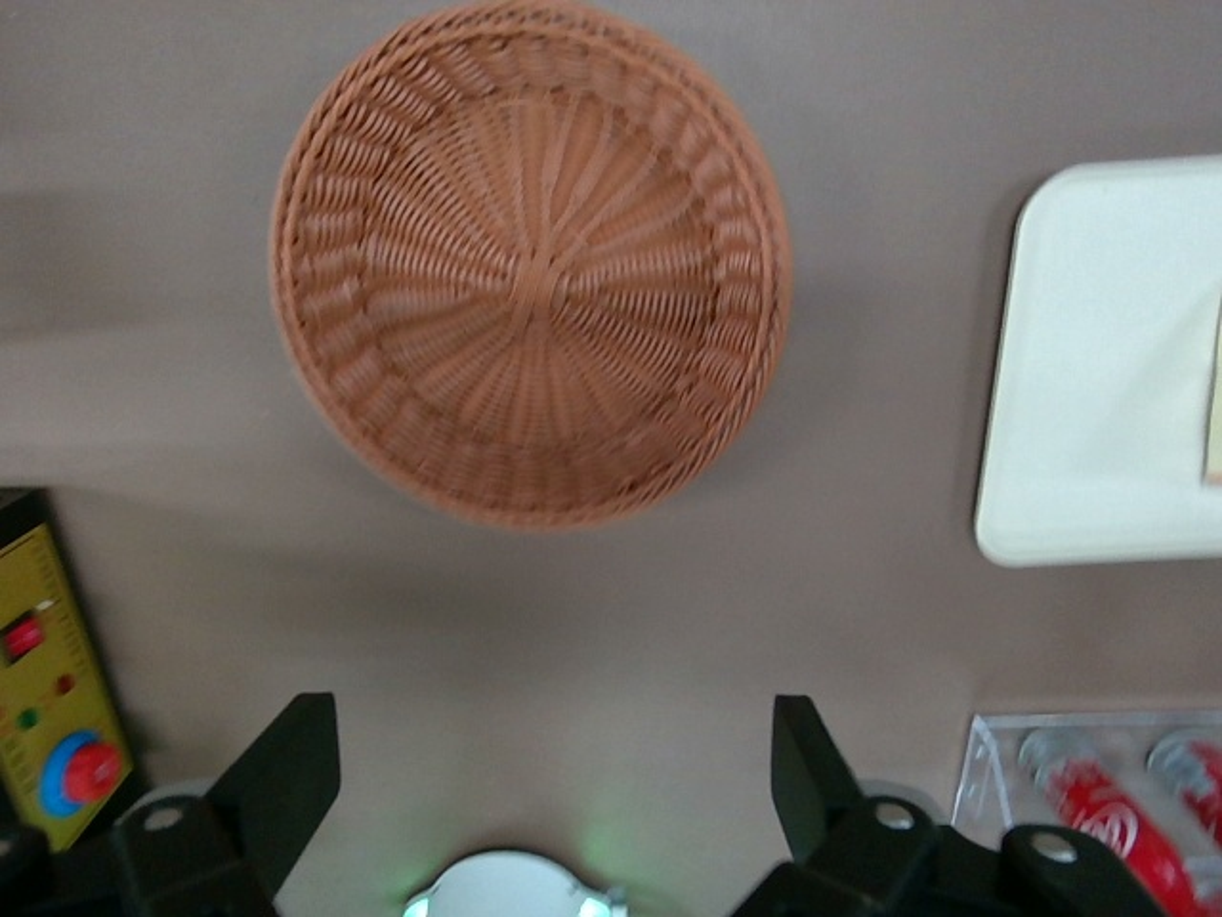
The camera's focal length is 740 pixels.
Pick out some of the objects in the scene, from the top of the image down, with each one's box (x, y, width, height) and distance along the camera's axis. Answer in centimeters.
1. brown wicker basket: [271, 0, 521, 529]; 44.3 cm
2. white plastic tray: [976, 157, 246, 408]; 50.5 cm
3. yellow control box: [0, 491, 137, 359]; 52.9 cm
4. clear plastic container: [951, 711, 271, 193]; 62.0 cm
5. red soda can: [1020, 728, 191, 189]; 57.0 cm

